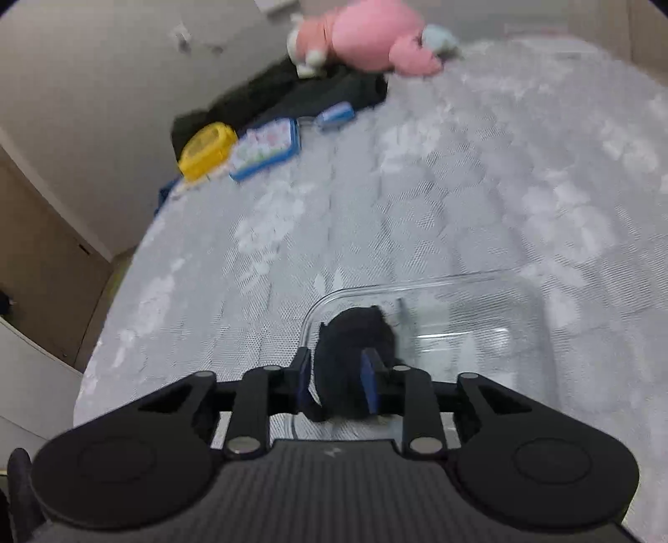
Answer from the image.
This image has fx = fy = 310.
**Question:** depth check: the container at pixel (417, 286) vs the blue-rimmed case at pixel (267, 148), which is farther
Format: JSON
**Answer:** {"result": "blue-rimmed case"}

**Question:** What margin of depth does point (82, 206) have over the yellow box at pixel (207, 150)? Report lengths in inches. Format: JSON
**Answer:** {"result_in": 33.2}

**Question:** Of the two, point (529, 377) and the pink plush at pixel (368, 37), which one is farther back? Format: JSON
**Answer:** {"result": "pink plush at pixel (368, 37)"}

**Question:** From where this photo was taken, how far away is point (503, 283)? Report lengths in inches. Format: JSON
**Answer:** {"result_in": 10.4}

**Question:** I want to know how far point (457, 194) is from the camera. Report lengths in inches. Format: JSON
**Answer:** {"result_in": 13.7}

**Question:** Is point (87, 282) farther from the camera than point (491, 112), or is it the other way around? Format: JSON
**Answer:** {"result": "point (87, 282)"}

**Question:** How far does the camera sit from point (130, 254)? Report lengths in inches. Format: JSON
**Answer:** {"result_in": 71.5}

**Question:** So how far is the pink plush at pixel (368, 37) from point (87, 282)? Report lengths in inches. Format: JSON
**Answer:** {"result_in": 85.3}

